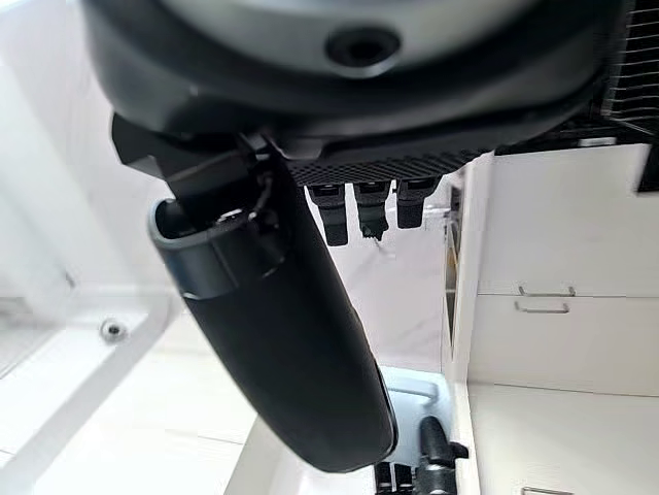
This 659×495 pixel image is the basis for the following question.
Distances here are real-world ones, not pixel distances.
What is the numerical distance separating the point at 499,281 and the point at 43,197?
2.228 m

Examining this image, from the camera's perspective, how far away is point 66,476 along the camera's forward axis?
1.268 m

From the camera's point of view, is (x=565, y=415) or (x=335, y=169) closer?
(x=335, y=169)

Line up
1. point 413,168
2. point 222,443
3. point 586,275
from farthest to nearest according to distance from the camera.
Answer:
point 222,443 > point 586,275 > point 413,168

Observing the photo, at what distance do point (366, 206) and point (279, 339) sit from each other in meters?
0.107

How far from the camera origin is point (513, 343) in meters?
0.968

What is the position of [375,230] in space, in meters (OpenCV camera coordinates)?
(0.030, -0.018, 0.193)

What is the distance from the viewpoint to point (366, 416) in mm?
93

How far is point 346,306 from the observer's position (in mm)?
83

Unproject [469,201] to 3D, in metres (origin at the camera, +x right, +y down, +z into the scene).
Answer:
(0.337, -0.137, 0.737)

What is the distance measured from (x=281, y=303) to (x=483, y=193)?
2.523 feet

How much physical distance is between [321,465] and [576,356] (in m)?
1.151

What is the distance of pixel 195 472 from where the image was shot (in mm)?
1185

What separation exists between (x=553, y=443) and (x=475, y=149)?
1.199 meters

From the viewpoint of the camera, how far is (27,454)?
4.547 ft

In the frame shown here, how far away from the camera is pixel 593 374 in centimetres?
95.7

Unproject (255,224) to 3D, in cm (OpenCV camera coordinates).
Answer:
(-1.4, -0.7, 6.4)

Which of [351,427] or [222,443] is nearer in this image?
[351,427]

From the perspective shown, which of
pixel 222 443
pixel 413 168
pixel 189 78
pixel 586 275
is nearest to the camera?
pixel 189 78

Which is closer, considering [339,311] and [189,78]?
[189,78]

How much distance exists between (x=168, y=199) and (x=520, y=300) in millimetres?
1008

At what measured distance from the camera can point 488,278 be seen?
0.872 m

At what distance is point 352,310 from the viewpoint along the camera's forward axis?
8.7 cm
